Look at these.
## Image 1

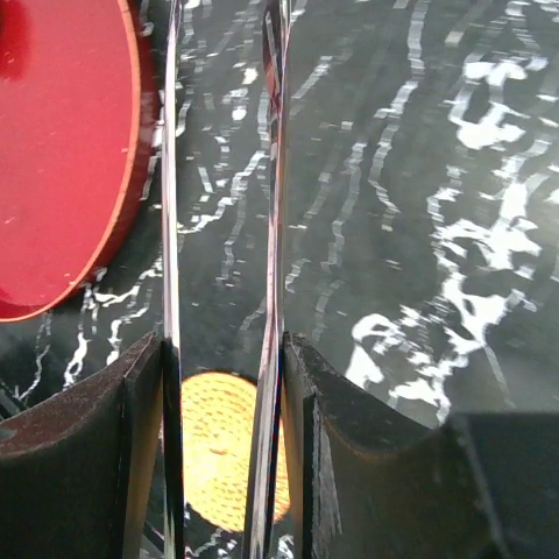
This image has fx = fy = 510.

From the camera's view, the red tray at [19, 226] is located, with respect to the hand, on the left.
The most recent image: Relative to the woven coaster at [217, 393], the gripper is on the right.
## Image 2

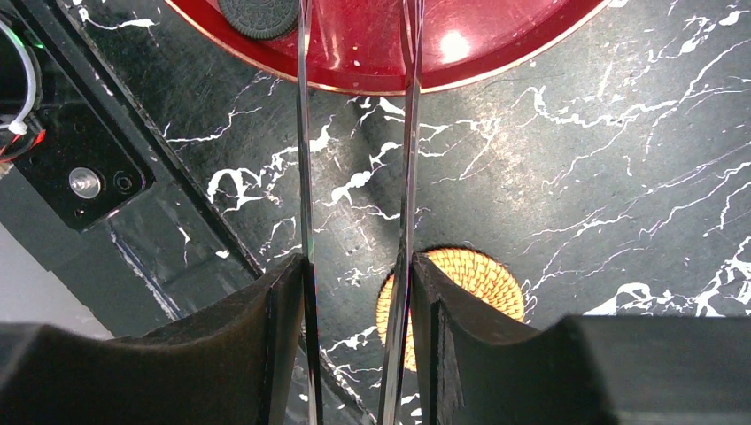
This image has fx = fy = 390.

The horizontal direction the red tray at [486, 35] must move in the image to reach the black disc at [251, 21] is left.
